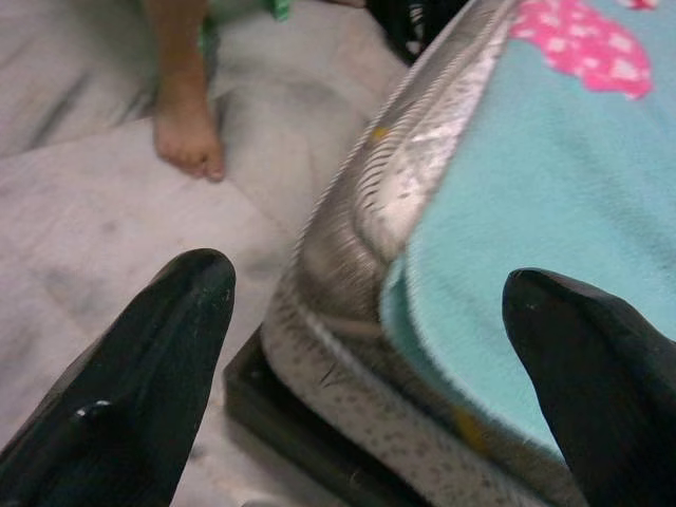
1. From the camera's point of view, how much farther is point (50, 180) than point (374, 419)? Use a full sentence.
The distance from the camera to point (50, 180) minus the distance to point (374, 419) comes out to 0.381 meters.
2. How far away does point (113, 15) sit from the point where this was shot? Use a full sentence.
In this image, the depth of point (113, 15) is roughly 0.853 meters.
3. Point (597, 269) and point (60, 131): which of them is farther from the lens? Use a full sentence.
For point (597, 269) versus point (60, 131), the deeper object is point (60, 131).
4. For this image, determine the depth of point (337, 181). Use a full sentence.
From where the picture was taken, point (337, 181) is about 0.240 meters away.
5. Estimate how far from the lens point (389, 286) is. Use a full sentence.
The camera sees point (389, 286) at a depth of 0.173 meters.
